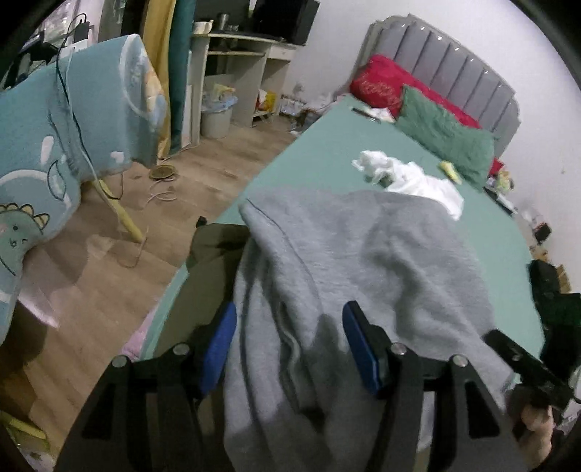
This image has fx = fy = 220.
[request] Which is the closer of the two, the spot at x=285, y=85 or the spot at x=242, y=98?
[reply] spot at x=242, y=98
[request] Where along the depth axis is the spot at x=372, y=66, counting from the camera (inches)? Leave out the unit.
[reply] 37.2
[request] As seen in the photo, which lies farther from the camera: the spot at x=255, y=186 or the spot at x=305, y=164?
[reply] spot at x=305, y=164
